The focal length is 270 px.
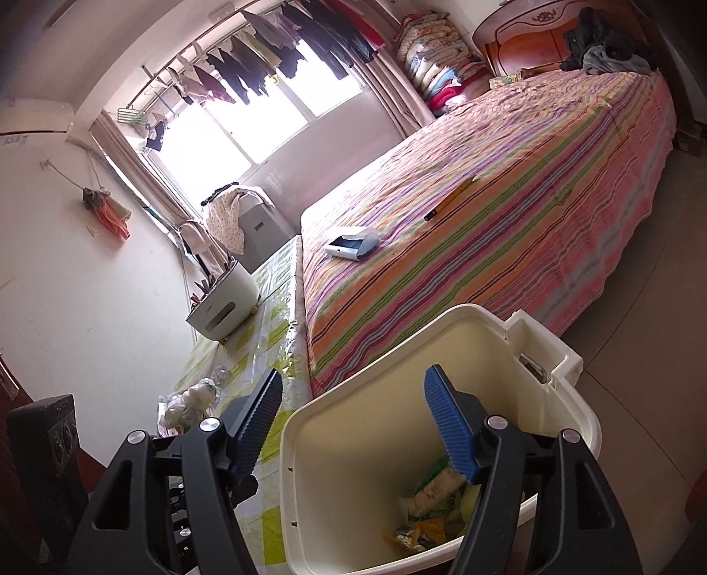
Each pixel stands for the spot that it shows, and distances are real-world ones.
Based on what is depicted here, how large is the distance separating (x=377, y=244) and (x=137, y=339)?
1.094 metres

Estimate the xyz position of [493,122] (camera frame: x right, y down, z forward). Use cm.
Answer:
(42.1, -53.7, 60.8)

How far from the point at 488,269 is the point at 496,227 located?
6.7cm

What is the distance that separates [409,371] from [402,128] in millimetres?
2876

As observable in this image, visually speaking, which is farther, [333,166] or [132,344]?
[333,166]

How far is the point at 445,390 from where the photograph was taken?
0.313ft

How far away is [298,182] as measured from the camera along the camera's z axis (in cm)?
255.7

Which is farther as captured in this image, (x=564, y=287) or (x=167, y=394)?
(x=167, y=394)

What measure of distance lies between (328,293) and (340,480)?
270 millimetres

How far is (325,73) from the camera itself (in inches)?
83.60

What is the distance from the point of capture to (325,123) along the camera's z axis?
2359 millimetres

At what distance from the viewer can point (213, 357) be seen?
629mm

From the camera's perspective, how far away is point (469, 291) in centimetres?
38.5

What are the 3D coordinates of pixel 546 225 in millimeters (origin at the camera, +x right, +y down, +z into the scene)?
(329, -129, 365)

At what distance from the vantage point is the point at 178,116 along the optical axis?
1724 millimetres

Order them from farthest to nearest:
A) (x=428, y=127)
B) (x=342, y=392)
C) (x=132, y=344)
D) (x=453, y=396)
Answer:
1. (x=428, y=127)
2. (x=132, y=344)
3. (x=342, y=392)
4. (x=453, y=396)

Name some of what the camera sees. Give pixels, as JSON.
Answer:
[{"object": "can", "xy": [435, 486]}, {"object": "yellow snack bag", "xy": [420, 531]}]

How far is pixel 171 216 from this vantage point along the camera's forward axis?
155.0 cm
